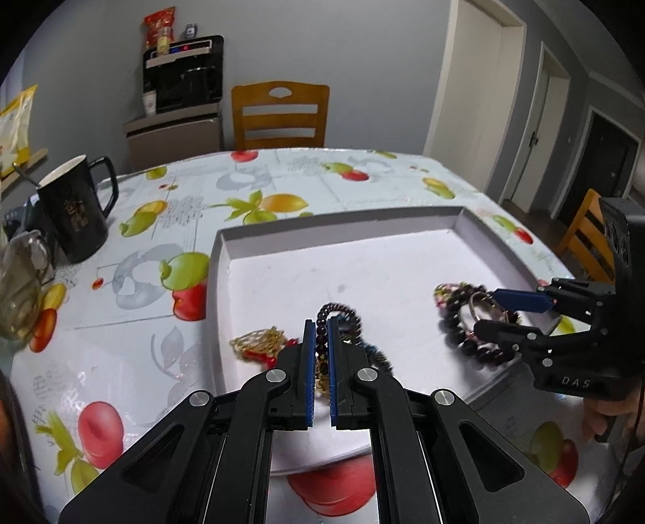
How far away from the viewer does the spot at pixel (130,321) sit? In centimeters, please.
16.3
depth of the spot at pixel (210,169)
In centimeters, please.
38.6
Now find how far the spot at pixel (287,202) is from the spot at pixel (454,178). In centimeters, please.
39.9
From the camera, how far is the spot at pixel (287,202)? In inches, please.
12.5
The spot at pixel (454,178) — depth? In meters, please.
0.481
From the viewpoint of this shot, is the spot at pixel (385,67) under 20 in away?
Nope
